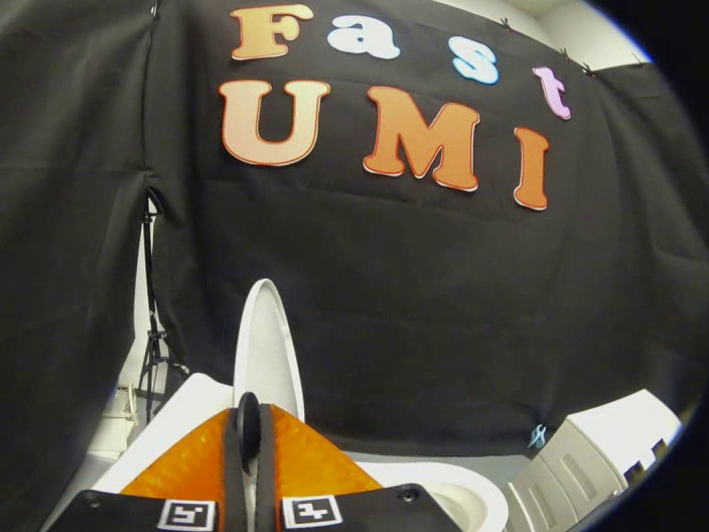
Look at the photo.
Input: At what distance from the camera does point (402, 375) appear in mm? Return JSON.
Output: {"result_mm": 1217}
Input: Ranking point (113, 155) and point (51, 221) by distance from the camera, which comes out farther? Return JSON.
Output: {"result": "point (113, 155)"}
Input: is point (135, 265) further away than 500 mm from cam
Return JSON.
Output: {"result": true}
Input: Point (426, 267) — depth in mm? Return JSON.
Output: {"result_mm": 1121}
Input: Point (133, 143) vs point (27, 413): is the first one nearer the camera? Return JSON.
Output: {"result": false}
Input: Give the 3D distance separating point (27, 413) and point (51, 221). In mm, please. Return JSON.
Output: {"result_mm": 601}
